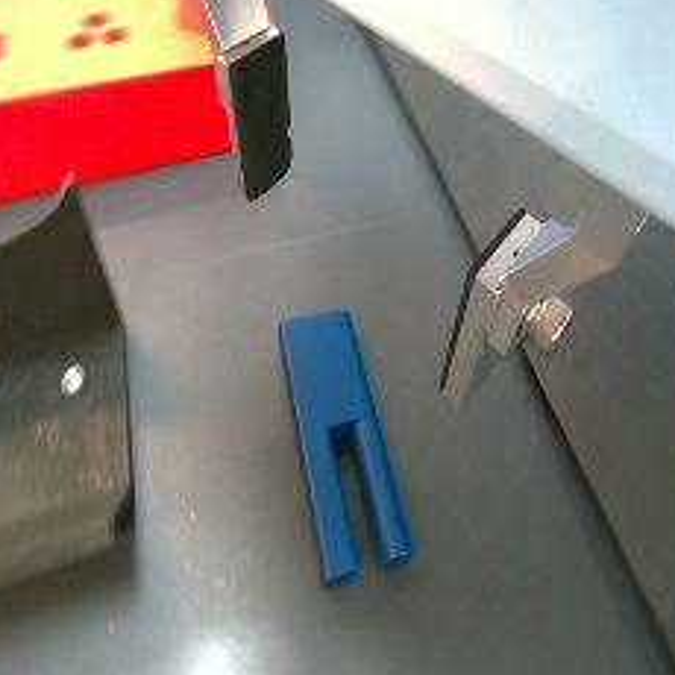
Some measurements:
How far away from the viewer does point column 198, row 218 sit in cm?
Point column 198, row 218 sits about 28.7 centimeters away.
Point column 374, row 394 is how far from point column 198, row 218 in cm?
The distance is about 14.1 centimeters.
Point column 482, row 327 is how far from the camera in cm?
Around 10.4 centimeters.
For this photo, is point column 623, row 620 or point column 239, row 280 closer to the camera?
That would be point column 623, row 620.
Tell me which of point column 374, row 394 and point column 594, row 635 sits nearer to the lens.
I'd say point column 594, row 635.
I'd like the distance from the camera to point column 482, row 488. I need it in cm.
It's roughly 21.8 centimeters from the lens.
